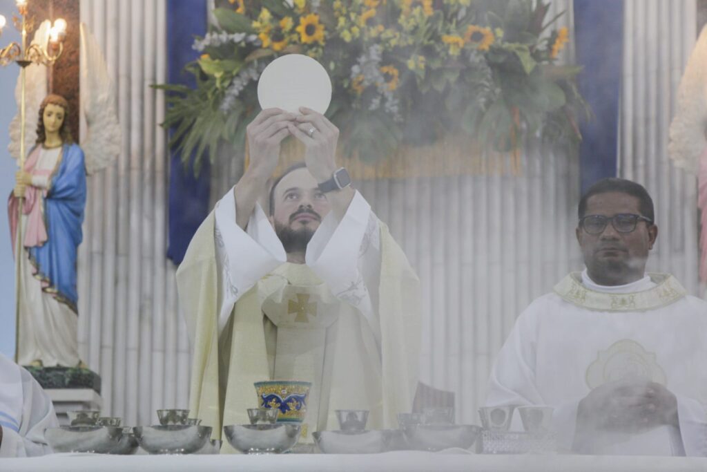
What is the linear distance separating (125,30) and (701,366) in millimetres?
5807

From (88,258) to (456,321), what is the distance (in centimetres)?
635

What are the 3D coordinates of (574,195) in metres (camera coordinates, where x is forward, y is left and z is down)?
(6.24, -0.52, -0.10)

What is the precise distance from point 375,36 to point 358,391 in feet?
4.61

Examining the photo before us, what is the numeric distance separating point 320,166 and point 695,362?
107 centimetres

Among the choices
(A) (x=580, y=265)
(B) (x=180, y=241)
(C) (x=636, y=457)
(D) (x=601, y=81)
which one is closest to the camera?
(C) (x=636, y=457)

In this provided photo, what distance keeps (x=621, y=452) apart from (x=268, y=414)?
2.30 feet

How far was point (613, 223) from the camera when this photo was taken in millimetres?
6285

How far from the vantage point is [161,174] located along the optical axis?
1216cm

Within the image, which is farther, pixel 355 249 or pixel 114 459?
pixel 355 249

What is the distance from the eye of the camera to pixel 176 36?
11.6m

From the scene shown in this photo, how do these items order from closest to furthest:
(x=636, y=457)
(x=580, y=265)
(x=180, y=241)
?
(x=636, y=457) → (x=580, y=265) → (x=180, y=241)

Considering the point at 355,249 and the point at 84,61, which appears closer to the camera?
the point at 355,249

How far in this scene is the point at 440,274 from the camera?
7039mm

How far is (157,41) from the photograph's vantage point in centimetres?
1218

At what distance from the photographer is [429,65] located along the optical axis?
5.88 metres

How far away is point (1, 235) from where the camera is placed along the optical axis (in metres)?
12.4

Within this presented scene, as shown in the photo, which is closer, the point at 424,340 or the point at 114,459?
the point at 114,459

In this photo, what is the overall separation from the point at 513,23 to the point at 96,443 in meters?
1.68

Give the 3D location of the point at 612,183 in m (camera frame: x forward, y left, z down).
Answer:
(6.18, -0.60, -0.12)

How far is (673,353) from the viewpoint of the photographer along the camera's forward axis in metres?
6.95

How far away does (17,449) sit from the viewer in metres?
6.09

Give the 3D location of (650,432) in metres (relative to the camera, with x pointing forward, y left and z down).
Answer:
(5.84, -0.65, 0.43)
